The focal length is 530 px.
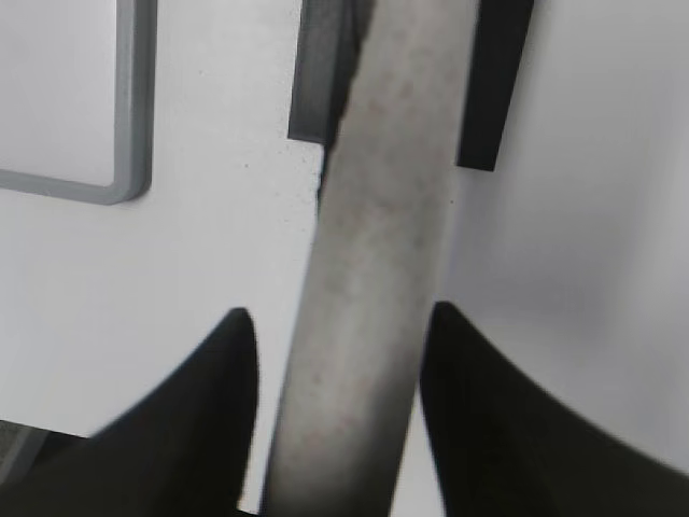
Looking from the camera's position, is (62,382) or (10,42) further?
(62,382)

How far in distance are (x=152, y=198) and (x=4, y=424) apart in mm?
144

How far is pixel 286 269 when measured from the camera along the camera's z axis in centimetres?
22.0

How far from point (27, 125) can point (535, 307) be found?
213 mm

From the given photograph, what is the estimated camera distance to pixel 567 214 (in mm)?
201

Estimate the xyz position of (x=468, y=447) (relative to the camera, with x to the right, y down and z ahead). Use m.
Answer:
(0.019, 0.033, 0.085)

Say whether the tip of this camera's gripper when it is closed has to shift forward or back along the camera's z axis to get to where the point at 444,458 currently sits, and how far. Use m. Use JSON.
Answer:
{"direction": "back", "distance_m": 0.018}

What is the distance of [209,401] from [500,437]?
0.043m

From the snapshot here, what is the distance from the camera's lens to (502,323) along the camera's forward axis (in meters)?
0.218

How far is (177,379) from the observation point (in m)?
0.087

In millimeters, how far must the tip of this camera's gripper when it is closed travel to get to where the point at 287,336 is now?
112

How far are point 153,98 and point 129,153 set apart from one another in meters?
0.023

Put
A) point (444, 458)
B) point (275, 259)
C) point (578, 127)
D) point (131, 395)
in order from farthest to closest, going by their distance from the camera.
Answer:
point (131, 395), point (275, 259), point (578, 127), point (444, 458)

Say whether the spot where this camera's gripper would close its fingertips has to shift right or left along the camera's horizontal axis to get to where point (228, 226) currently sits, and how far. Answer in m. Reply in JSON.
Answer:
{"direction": "left", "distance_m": 0.047}

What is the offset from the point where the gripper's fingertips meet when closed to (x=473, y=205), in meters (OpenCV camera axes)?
(0.050, -0.038, 0.083)

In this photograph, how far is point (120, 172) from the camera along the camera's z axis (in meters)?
0.207

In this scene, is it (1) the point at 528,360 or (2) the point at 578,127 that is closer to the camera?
(2) the point at 578,127

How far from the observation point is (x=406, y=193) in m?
0.064

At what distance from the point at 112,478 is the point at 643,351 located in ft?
0.702

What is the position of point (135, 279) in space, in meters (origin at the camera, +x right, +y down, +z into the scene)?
(-0.091, 0.018, 0.228)

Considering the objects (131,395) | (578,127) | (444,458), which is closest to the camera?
(444,458)

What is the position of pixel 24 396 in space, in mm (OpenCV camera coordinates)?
(-153, 75, 253)

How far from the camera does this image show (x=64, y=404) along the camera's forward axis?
252mm

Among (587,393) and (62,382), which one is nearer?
(587,393)

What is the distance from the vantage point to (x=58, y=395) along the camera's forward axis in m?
0.251

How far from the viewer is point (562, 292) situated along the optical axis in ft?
0.693
